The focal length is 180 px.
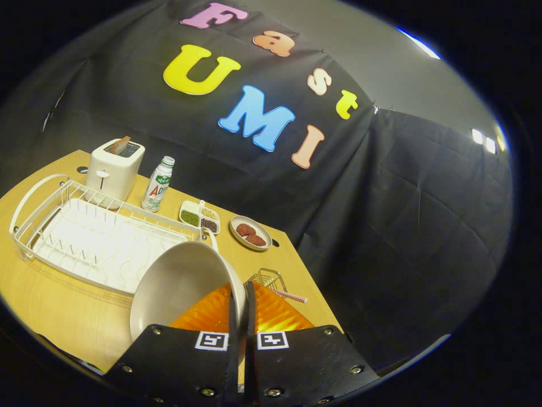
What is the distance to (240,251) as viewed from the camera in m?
0.603

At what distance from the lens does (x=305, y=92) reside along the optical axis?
0.890 metres

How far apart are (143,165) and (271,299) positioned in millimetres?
876

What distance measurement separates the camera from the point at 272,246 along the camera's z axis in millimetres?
771

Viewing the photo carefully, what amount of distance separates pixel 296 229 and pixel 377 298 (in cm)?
76.5

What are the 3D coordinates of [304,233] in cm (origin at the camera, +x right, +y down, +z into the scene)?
(24.0, 24.5, 129.6)

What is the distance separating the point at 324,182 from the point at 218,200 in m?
0.735

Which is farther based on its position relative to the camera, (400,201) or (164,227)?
(400,201)

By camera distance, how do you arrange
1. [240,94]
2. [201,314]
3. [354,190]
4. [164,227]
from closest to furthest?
[201,314] < [164,227] < [240,94] < [354,190]

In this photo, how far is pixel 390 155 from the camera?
1025 millimetres

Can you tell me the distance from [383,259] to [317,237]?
49.8 cm

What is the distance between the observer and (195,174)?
84.2 cm

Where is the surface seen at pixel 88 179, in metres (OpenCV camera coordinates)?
(-0.440, -0.077, 0.282)

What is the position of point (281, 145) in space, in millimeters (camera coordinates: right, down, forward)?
(65, -370, 988)

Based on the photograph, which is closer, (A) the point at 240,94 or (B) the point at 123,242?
(B) the point at 123,242

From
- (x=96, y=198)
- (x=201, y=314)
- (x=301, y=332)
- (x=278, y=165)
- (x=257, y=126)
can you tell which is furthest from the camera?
(x=278, y=165)

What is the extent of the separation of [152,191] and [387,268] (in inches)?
44.17

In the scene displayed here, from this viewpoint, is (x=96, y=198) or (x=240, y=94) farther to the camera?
(x=240, y=94)

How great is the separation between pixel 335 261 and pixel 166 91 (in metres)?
1.397

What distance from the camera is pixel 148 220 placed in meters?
0.422

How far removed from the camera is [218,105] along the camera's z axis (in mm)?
727

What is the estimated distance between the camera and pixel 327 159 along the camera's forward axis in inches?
46.82

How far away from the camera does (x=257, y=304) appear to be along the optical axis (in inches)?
3.92
